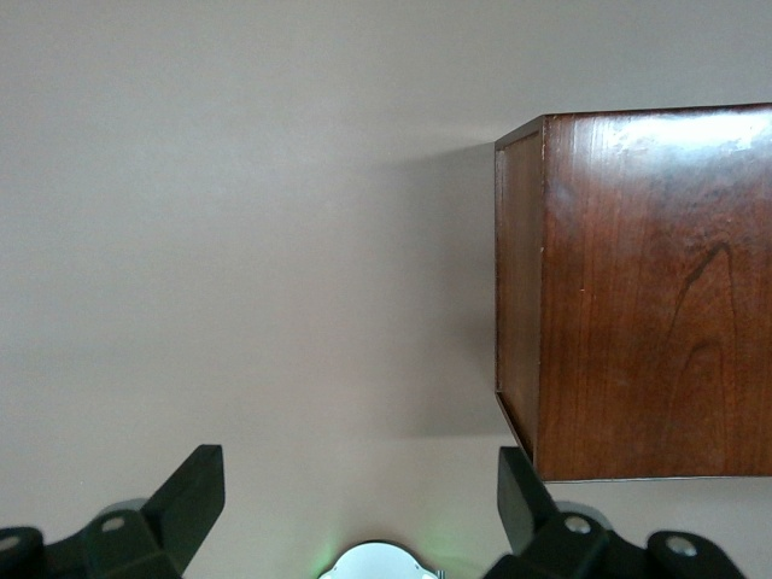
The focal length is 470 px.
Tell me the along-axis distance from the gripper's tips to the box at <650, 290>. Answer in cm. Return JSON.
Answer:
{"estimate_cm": 25.6}
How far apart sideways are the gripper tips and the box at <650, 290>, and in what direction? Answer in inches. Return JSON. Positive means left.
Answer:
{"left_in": -9.6}
